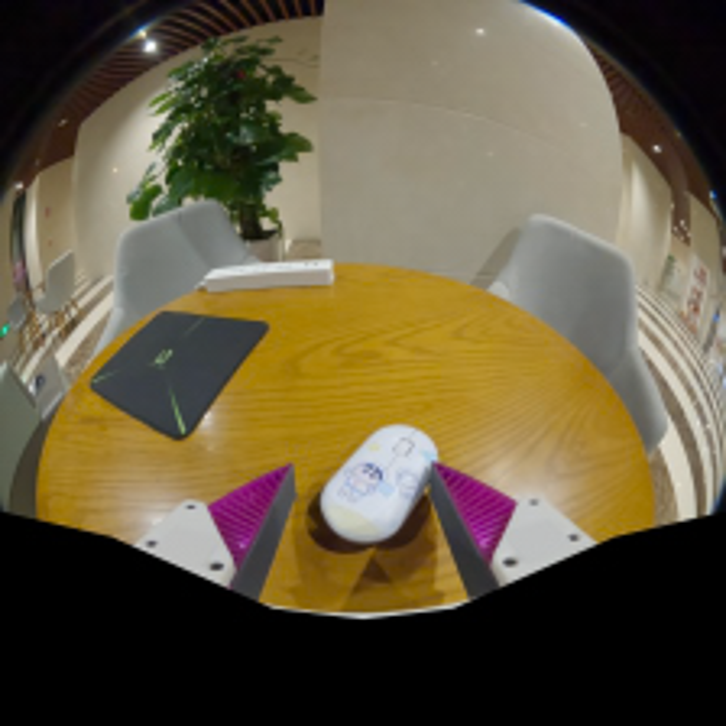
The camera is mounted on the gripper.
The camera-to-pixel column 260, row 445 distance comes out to 0.23 meters.
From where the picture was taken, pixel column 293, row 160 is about 0.98 meters away.
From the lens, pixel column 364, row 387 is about 0.28 meters away.
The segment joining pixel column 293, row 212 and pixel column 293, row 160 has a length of 2.59 meters.
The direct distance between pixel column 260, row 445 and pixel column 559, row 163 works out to 1.28 meters.
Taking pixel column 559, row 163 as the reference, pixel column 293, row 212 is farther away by 2.59 meters.
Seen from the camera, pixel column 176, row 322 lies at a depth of 0.37 meters.
